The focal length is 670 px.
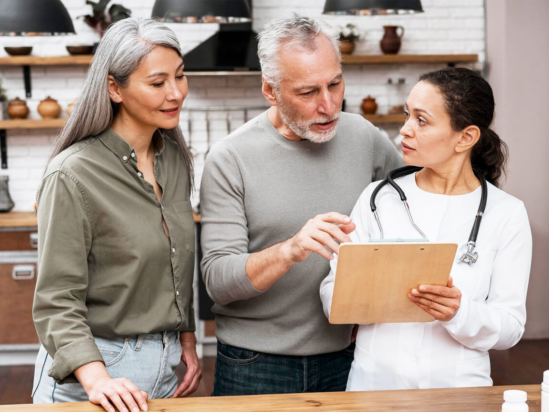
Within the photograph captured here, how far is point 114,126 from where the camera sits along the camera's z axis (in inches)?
68.6

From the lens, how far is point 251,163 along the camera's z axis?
190 centimetres

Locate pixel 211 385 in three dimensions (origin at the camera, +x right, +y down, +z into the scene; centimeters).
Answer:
(-40, 116, 429)

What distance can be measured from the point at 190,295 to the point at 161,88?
1.87 feet

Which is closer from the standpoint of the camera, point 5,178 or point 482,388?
point 482,388

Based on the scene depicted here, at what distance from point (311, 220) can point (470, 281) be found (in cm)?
44

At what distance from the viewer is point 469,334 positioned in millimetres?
1560

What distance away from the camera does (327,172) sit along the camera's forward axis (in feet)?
6.36

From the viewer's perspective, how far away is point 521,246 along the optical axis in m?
1.64

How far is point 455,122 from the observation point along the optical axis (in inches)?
68.8

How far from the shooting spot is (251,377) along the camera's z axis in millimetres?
1909

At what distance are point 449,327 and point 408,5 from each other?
2275 millimetres

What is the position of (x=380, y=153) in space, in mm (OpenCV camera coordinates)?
(332, -163, 2074)

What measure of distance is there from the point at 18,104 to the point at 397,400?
14.7 ft

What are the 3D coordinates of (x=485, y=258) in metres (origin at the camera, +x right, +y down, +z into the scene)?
(0.52, 0.13, 1.64)

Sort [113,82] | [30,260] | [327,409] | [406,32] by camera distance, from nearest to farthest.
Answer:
1. [327,409]
2. [113,82]
3. [30,260]
4. [406,32]

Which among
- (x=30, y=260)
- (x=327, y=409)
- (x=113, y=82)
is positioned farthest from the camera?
(x=30, y=260)

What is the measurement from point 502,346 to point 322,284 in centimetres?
49

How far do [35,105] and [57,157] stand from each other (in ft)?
13.3

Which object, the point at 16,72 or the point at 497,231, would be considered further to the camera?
the point at 16,72

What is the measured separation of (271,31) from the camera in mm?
1848

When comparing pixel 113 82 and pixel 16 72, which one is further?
pixel 16 72

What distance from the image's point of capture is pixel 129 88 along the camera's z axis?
166cm
